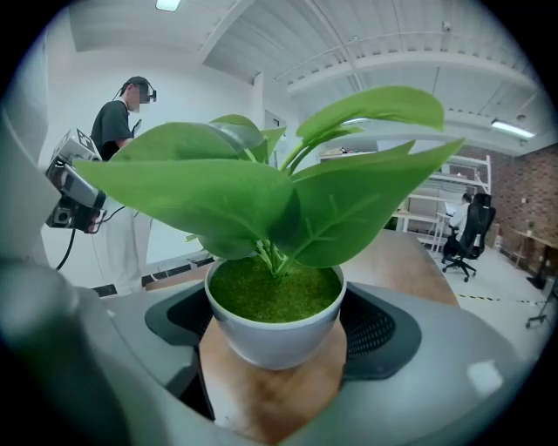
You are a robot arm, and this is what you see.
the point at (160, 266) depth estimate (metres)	1.11
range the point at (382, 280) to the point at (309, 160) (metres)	3.08
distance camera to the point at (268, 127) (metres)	1.69
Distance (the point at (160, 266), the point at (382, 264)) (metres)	1.79
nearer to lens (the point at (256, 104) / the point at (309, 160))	point at (256, 104)
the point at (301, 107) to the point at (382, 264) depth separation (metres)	2.08
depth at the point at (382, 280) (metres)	0.26
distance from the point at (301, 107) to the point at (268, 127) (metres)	1.54
